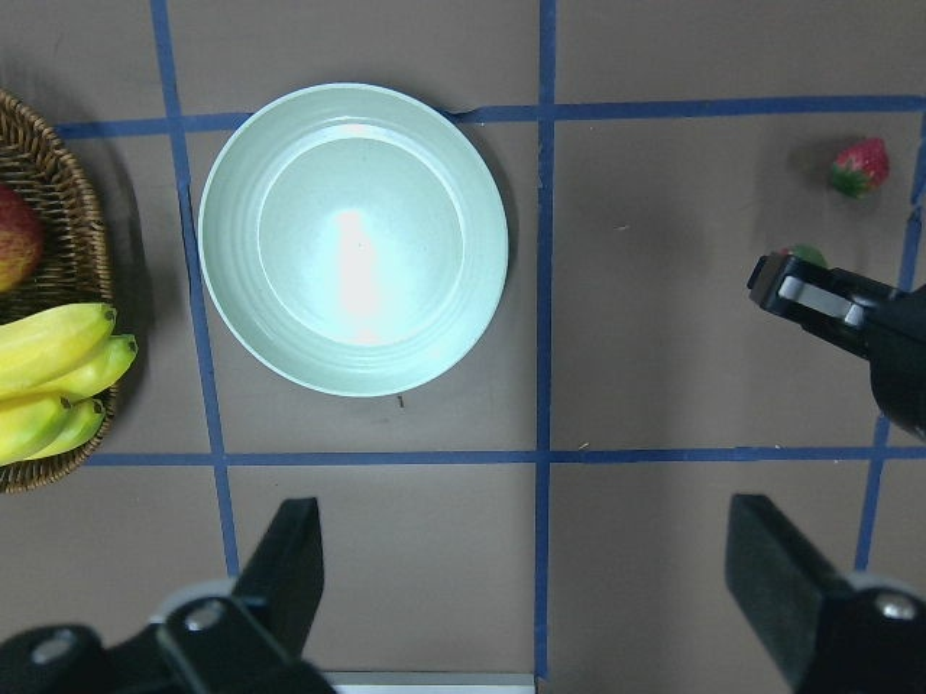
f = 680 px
From the wrist camera view, how far is the plate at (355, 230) from the fingertips? Give it in metres.
Answer: 0.318m
